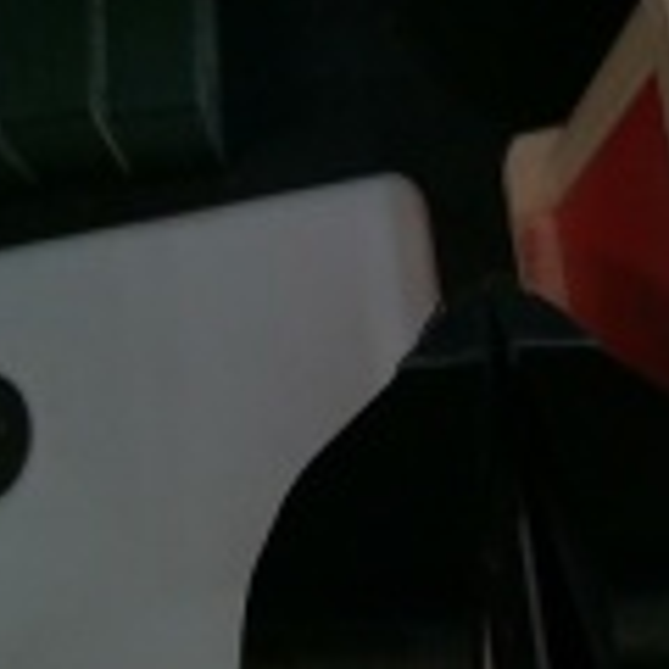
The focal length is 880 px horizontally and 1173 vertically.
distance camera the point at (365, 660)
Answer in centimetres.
I'd say 7.3 cm.
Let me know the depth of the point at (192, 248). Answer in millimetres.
208 mm.
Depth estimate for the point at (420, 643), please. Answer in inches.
2.8 in or so.
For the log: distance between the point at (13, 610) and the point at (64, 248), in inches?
Around 2.3 in.
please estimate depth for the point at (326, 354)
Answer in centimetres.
Around 20.6 cm.
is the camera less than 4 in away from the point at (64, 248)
No
